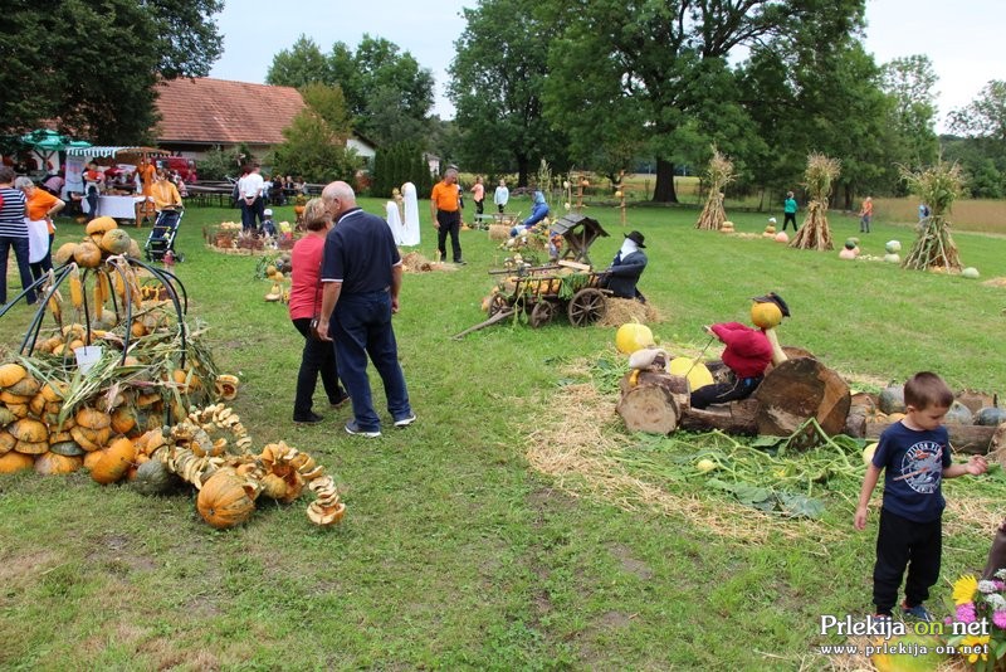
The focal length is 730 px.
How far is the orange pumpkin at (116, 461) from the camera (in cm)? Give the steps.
Opposite edges: (131, 440), (97, 483)
Actual span: about 33.5 cm
Apparent span = sqrt((131 - 97)^2 + (483 - 440)^2) = 55 px
Distance = focal length * actual span / apparent span = 730 * 33.5 / 55 = 444.6 cm
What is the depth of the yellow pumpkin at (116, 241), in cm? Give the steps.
Opposite edges: (98, 242), (131, 242)
Actual span: about 23.0 cm
Apparent span = 131 - 98 = 33 px
Distance = focal length * actual span / apparent span = 730 * 23.0 / 33 = 508.8 cm
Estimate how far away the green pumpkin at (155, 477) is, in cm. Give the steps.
Opposite edges: (131, 483), (179, 483)
Actual span: about 29.3 cm
Apparent span = 179 - 131 = 48 px
Distance = focal length * actual span / apparent span = 730 * 29.3 / 48 = 445.6 cm
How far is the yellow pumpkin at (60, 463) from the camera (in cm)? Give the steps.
Opposite edges: (34, 463), (82, 463)
Actual span: about 30.2 cm
Apparent span = 82 - 34 = 48 px
Distance = focal length * actual span / apparent span = 730 * 30.2 / 48 = 459.3 cm
